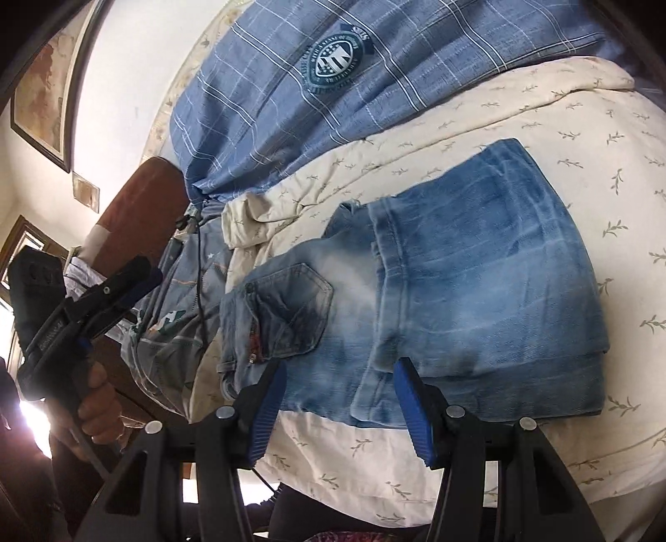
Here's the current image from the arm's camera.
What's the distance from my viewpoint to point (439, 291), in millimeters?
180 mm or so.
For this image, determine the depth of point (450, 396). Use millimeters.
Roughly 141 mm.
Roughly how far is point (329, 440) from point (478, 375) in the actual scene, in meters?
Around 0.148 m, point to point.
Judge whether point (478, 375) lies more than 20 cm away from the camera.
No.
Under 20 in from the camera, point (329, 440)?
Yes.
